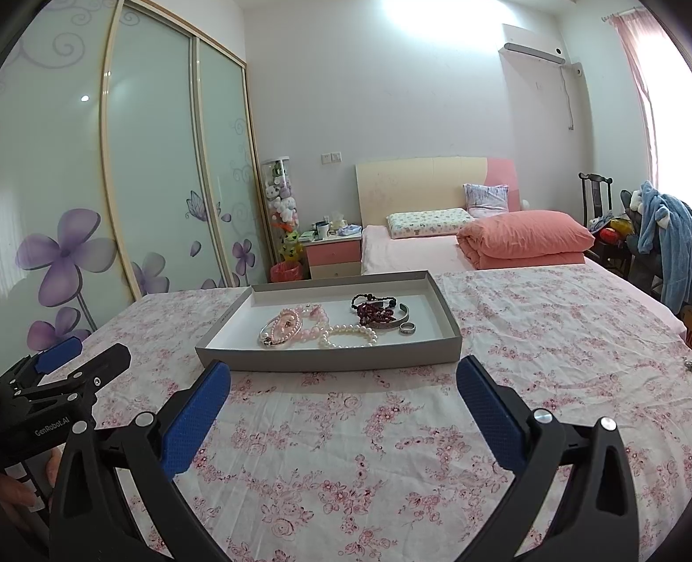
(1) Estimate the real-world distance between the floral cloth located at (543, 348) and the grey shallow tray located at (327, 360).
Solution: 26.5 centimeters
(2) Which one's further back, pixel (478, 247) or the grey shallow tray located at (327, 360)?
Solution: pixel (478, 247)
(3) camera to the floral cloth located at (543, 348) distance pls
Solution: 26.3 centimeters
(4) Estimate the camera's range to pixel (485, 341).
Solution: 30.6 centimeters
